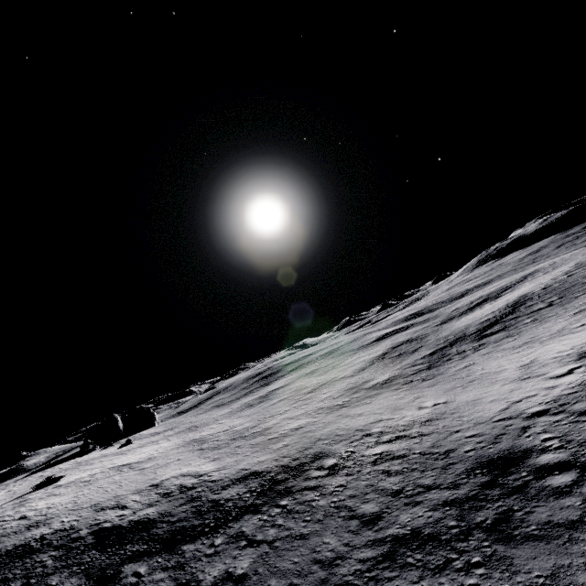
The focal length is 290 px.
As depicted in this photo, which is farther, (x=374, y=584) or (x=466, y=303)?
(x=466, y=303)

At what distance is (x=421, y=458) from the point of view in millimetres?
16562

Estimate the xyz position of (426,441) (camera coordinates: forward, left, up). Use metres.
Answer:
(17.95, -8.16, -9.12)

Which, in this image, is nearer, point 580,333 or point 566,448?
point 566,448

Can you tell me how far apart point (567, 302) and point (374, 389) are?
22.2 meters

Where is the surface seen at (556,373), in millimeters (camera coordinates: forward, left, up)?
(18797, -16888, -5140)

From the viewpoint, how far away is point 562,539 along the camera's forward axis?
358 inches

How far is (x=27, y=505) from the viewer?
98.9 feet

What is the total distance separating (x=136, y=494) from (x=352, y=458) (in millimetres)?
20412

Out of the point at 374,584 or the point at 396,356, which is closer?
the point at 374,584

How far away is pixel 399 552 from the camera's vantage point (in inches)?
449

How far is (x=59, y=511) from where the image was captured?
1035 inches

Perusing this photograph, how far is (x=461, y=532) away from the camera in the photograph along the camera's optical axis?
11.0 metres

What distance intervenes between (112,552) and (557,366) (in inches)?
1246

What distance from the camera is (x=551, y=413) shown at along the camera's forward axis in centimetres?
1504

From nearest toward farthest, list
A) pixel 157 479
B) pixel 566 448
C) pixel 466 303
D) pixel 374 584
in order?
pixel 374 584
pixel 566 448
pixel 157 479
pixel 466 303

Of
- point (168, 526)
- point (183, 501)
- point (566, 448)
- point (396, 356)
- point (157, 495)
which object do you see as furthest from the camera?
point (396, 356)

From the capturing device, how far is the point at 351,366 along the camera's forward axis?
2085 inches

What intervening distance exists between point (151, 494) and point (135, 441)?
48.0 meters

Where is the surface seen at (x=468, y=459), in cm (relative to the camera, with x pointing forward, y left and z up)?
(1467, -878, -832)

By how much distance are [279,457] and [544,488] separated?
61.2 feet

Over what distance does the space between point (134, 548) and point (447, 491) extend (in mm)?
19445

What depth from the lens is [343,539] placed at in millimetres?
13250
